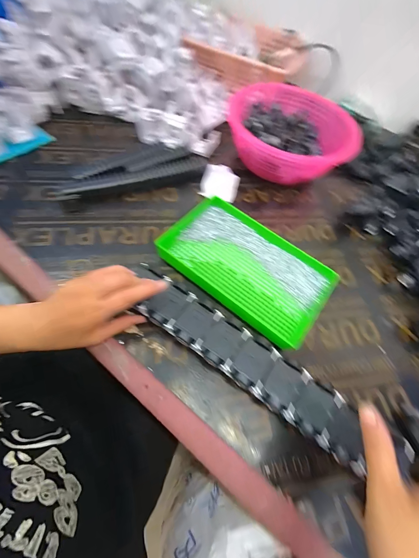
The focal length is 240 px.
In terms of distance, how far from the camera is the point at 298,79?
0.57m

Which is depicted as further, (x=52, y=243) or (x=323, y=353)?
(x=52, y=243)

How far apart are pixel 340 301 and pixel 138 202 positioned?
39.1 centimetres

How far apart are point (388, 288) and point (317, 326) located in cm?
16.6

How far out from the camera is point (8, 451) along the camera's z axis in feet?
0.72

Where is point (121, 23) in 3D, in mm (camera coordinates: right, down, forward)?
(-196, -573, 535)

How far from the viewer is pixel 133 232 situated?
1.337ft

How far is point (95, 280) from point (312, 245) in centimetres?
37.3

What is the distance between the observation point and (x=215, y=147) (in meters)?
0.52

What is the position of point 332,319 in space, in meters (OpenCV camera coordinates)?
(0.192, 0.063, 0.375)

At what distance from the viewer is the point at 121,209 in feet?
1.42

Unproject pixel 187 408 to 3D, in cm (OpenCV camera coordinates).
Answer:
(-2.6, 15.8, 29.1)

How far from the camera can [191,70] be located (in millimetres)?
548

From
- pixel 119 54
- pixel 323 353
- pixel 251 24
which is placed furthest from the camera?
pixel 251 24

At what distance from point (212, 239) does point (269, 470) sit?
1.051 feet

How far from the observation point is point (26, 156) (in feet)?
1.50

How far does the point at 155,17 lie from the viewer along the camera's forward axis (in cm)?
53.2

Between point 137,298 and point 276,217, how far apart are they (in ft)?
1.07

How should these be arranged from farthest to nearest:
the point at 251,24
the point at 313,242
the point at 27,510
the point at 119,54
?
1. the point at 251,24
2. the point at 119,54
3. the point at 313,242
4. the point at 27,510

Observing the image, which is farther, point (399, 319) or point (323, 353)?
point (399, 319)

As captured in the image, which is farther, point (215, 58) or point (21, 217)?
point (215, 58)

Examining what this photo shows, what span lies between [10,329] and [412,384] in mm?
517

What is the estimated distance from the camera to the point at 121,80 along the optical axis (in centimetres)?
52.5
